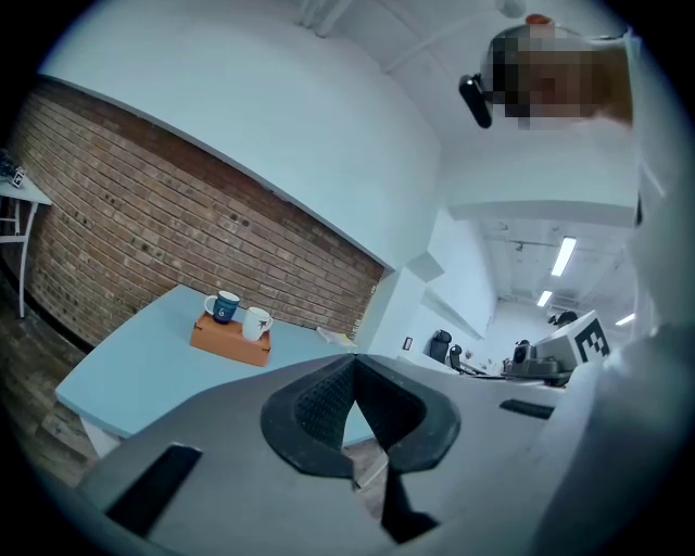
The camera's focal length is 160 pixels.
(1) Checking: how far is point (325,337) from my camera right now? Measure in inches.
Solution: approximately 39.2 inches
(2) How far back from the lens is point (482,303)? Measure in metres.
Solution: approximately 3.099 metres
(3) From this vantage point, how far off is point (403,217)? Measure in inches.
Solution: approximately 48.4 inches
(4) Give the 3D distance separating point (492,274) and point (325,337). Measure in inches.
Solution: approximately 176.4 inches
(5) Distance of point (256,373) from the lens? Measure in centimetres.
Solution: approximately 41.4 centimetres
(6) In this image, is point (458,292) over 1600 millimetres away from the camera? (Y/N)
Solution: Y
